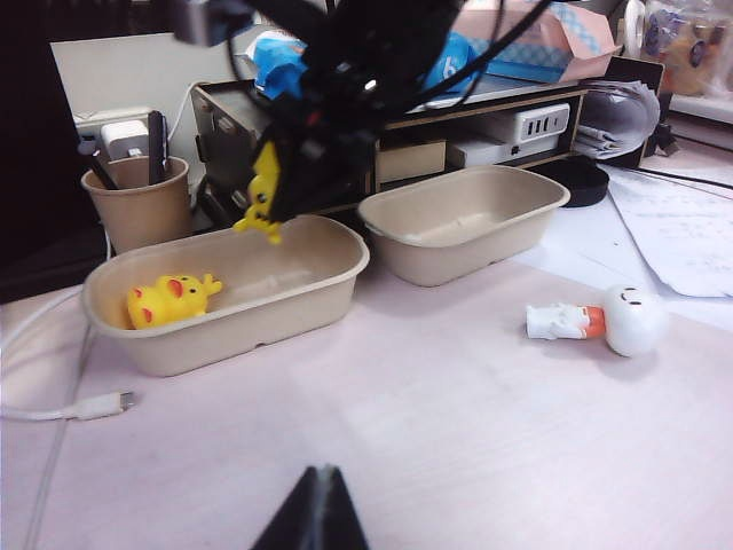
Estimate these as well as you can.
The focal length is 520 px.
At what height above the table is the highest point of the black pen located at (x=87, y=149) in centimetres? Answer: 11.9cm.
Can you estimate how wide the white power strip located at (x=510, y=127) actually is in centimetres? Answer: 3.1cm.
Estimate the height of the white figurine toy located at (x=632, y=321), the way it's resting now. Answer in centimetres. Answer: 3.7cm.
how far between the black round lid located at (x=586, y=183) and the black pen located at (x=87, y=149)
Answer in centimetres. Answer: 45.8cm.
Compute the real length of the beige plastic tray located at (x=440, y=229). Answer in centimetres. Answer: 17.6cm.
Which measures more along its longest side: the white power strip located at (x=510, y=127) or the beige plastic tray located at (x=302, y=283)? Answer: The beige plastic tray.
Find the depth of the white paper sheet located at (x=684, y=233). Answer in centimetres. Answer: 48.6cm.
